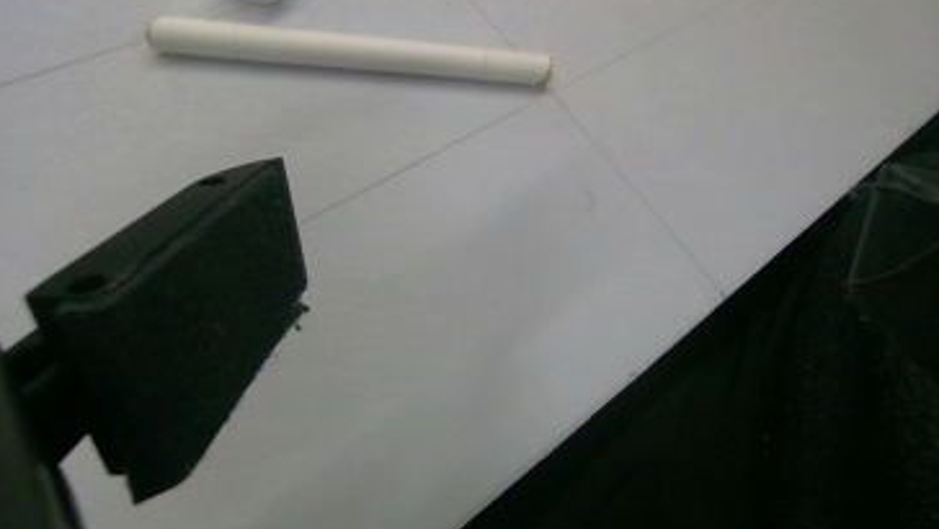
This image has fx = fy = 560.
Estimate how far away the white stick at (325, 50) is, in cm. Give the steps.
True span ≈ 14.5 cm
Endpoints: (147, 33), (550, 72)
Apparent span = √((550 − 147)² + (72 − 33)²) = 405 px
Distance = focal length × true span / apparent span = 560 × 14.5 / 405 = 20.0 cm
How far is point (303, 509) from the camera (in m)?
0.151
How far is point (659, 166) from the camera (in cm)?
23.0
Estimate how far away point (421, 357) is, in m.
0.176
